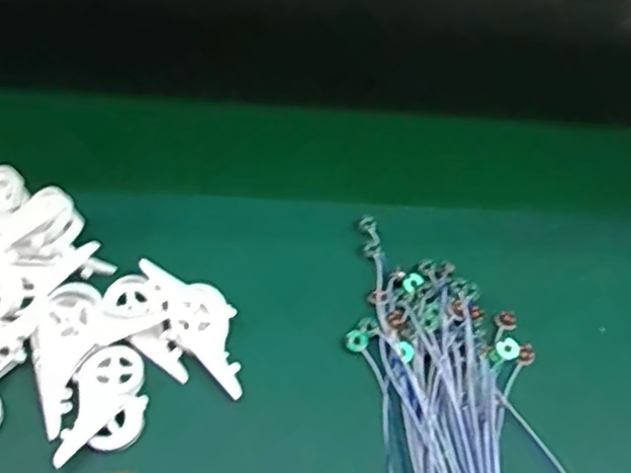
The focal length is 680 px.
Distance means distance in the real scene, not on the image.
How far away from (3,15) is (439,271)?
147.1 cm

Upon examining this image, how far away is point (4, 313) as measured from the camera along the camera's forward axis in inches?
20.27

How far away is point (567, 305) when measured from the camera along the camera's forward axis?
0.617 m

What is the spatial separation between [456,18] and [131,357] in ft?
3.650

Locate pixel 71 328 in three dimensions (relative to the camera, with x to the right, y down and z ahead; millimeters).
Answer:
(-182, 68, 497)

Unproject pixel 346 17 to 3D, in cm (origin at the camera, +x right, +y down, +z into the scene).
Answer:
(6.2, -44.3, 140.9)

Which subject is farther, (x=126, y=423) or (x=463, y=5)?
(x=463, y=5)

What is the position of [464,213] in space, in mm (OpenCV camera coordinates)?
(143, -22, 665)

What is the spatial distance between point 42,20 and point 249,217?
1303mm

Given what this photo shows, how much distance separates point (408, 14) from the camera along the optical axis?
55.09 inches

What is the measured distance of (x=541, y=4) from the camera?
1.348 metres

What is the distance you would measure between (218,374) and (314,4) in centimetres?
106.0

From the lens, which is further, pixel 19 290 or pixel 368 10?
pixel 368 10

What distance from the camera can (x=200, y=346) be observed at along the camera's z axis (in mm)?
525

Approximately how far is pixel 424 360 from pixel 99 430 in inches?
10.01

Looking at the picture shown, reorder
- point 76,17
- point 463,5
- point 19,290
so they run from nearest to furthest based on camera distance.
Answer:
point 19,290
point 463,5
point 76,17

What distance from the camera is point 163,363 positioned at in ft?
1.699

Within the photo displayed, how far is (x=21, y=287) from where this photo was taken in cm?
53.2

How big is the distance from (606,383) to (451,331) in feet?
0.474

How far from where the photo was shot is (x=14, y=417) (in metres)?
0.478

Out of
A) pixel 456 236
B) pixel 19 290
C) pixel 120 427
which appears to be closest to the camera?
pixel 120 427

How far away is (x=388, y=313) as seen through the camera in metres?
0.568

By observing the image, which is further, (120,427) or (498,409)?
(498,409)
